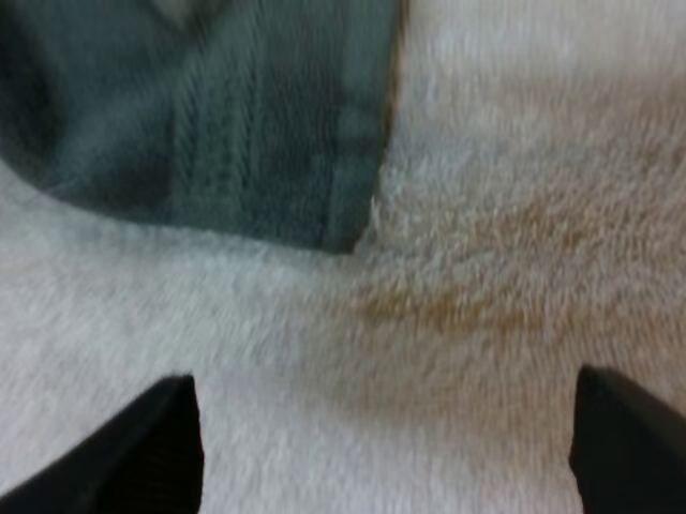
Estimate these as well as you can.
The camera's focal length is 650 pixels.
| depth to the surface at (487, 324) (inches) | 8.3 |
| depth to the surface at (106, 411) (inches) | 9.3 |
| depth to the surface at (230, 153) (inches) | 8.4 |
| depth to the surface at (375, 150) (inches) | 8.4 |
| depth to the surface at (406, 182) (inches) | 8.5 |
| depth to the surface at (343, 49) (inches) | 8.2 |
